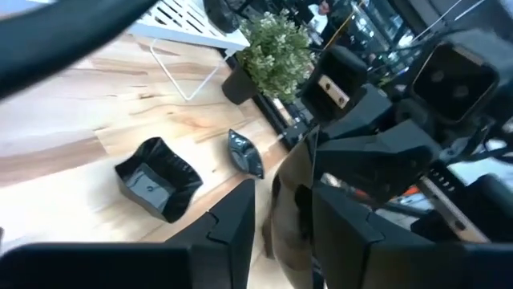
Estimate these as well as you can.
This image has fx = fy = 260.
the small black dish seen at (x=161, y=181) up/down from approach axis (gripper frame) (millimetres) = 103 down
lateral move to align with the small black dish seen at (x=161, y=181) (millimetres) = 137 left
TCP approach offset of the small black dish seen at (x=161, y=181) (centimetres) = 20.6
